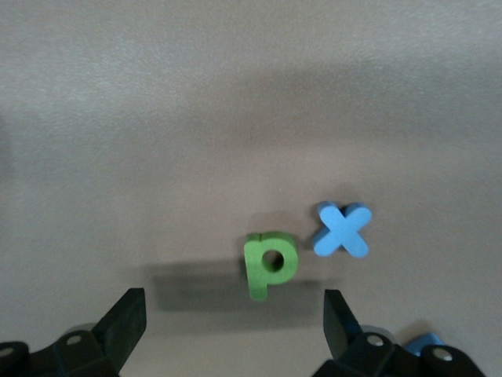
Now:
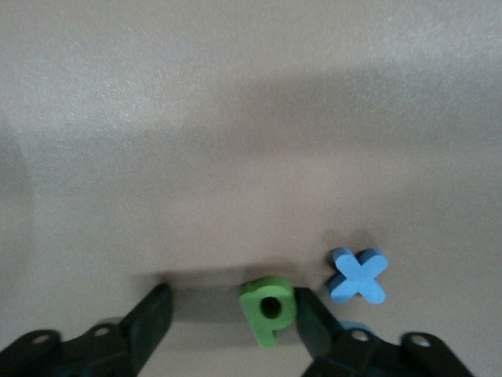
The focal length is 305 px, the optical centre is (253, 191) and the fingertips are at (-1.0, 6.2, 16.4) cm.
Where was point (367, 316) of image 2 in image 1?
[349, 270]
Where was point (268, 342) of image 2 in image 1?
[260, 294]
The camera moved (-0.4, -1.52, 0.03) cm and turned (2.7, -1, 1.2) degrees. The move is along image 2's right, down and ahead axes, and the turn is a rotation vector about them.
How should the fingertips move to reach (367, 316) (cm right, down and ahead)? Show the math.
Same point in image 1: (349, 270)
Lens distortion: small
Without the rotation = (349, 270) rotated by (-2.7, 1, -1.2) degrees = (358, 284)
Disparity in y = 284 − 316 = -32 px
Pixels from centre = 284 − 191 = 93 px
Depth = (focal length × move down − pixels from centre × move ahead) ÷ disparity = (305 × (-1.52) − 93 × 0.03) ÷ (-32) = (-463.6 − 2.79) ÷ (-32) = -466.39 ÷ (-32) = 14.6 cm
Right of the camera = (x − centre x) × depth ÷ focal length = (367 − 253) × 14.6 ÷ 305 = 5.5 cm
Down from the camera = (y − centre y) × depth ÷ focal length = (316 − 191) × 14.6 ÷ 305 = 6.0 cm
Offset = (right, down, depth) − fingertips = (5.5, 6.0, 14.6) − (-1.0, 6.2, 16.4) = (6.5, -0.2, -1.8) cm
If I closed now, would that point be between the fingertips? no
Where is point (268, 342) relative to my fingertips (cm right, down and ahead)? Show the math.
Same point in image 1: (260, 294)
Lens distortion: small
Without the rotation = (260, 294) rotated by (-2.7, 1, -1.2) degrees = (268, 310)
Disparity in y = 310 − 342 = -32 px
Pixels from centre = 310 − 191 = 119 px
Depth = (focal length × move down − pixels from centre × move ahead) ÷ disparity = (305 × (-1.52) − 119 × 0.03) ÷ (-32) = (-463.6 − 3.57) ÷ (-32) = -467.17 ÷ (-32) = 14.6 cm
Right of the camera = (x − centre x) × depth ÷ focal length = (268 − 253) × 14.6 ÷ 305 = 0.7 cm
Down from the camera = (y − centre y) × depth ÷ focal length = (342 − 191) × 14.6 ÷ 305 = 7.2 cm
Offset = (right, down, depth) − fingertips = (0.7, 7.2, 14.6) − (-1.0, 6.2, 16.4) = (1.7, 1.0, -1.8) cm
If I closed now, would that point be between the fingertips? yes
